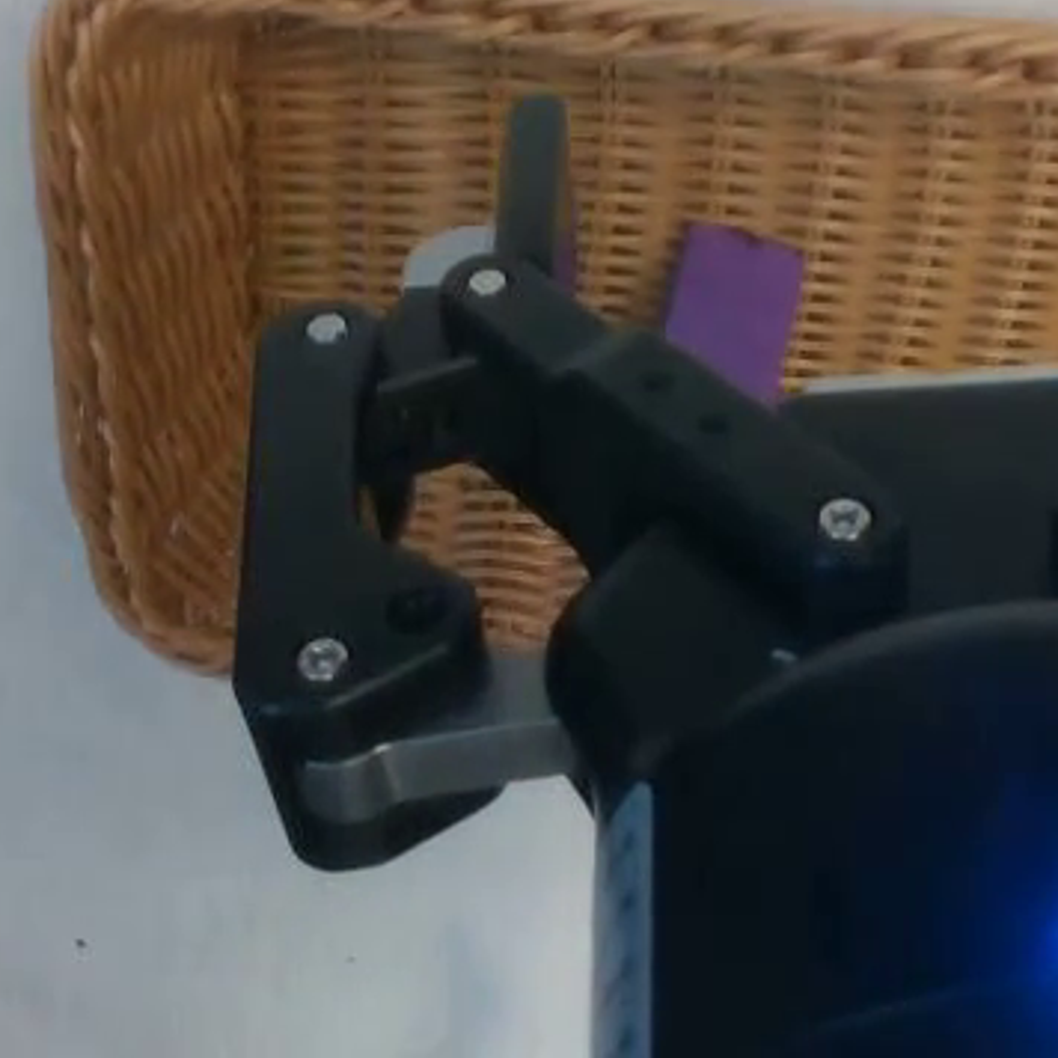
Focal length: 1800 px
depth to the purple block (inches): 17.0
